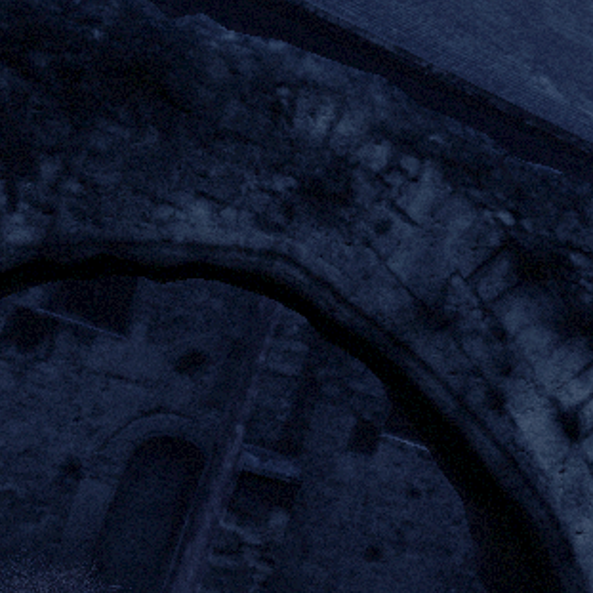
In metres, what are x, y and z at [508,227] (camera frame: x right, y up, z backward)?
(1.14, 0.39, -3.27)

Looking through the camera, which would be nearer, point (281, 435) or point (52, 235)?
point (52, 235)

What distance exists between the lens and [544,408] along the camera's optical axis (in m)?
3.32

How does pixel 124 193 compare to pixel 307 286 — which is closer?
pixel 124 193

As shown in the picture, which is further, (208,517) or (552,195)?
(208,517)

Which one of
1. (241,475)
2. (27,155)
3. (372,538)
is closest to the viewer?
(27,155)

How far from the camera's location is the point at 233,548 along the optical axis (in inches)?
231

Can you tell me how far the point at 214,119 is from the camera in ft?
9.71

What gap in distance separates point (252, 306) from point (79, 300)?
2.02m

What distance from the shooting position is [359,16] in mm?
7884

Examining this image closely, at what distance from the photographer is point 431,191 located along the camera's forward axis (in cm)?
318

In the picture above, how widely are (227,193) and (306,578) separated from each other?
601 cm

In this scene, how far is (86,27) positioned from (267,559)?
16.1 ft

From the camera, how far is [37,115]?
279 cm

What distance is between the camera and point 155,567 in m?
7.15

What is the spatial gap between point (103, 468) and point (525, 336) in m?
5.22

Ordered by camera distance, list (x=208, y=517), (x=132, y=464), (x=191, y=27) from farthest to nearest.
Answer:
(x=132, y=464) > (x=208, y=517) > (x=191, y=27)

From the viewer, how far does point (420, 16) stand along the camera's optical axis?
28.7 ft

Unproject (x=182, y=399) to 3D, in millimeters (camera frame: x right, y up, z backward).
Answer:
(-1314, -1130, -7184)

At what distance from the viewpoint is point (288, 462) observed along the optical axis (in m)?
6.15

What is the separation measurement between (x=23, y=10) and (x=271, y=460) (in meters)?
4.50

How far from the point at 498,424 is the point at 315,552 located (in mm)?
5056

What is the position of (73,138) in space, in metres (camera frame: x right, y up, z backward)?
(-1.07, 0.77, -2.83)
